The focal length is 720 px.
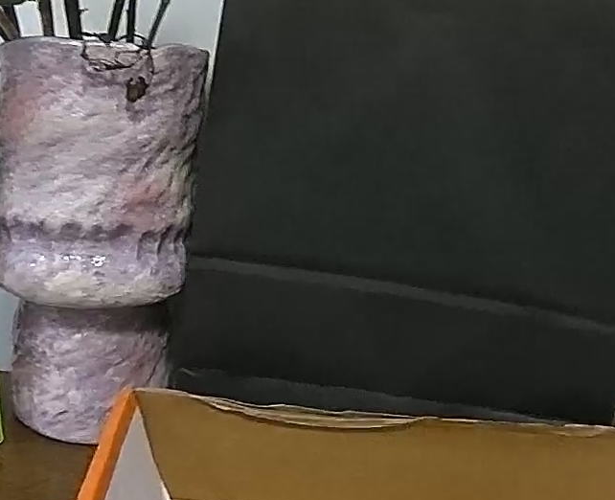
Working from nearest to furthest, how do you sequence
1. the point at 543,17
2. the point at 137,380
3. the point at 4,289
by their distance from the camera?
the point at 543,17 → the point at 4,289 → the point at 137,380

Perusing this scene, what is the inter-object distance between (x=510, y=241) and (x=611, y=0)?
0.472 ft

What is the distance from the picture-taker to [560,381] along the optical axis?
1.251 feet

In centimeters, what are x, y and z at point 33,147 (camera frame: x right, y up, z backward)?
(-14.5, 5.8, -36.1)

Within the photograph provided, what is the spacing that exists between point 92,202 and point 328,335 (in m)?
0.146

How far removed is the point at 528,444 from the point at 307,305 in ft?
0.463

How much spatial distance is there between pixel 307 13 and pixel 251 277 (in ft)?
0.472

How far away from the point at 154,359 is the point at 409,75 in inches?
8.75

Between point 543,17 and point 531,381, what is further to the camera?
point 531,381

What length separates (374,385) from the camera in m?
0.392

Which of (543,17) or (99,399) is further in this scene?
(99,399)

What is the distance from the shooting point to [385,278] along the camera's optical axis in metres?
0.382

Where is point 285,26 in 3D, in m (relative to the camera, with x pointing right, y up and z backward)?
(-0.011, 0.117, -0.362)

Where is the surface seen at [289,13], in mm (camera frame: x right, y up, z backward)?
(-9, 124, -361)

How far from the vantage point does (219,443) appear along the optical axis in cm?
34.9

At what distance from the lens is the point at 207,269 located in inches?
15.10

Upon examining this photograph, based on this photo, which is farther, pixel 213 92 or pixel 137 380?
pixel 137 380

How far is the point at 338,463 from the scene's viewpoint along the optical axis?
35.5cm

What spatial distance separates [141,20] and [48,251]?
18.9cm

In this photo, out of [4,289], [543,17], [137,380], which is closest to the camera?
[543,17]

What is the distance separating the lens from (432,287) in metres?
0.381

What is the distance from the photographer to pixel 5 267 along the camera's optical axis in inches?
14.86

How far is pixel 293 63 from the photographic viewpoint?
1.197 ft
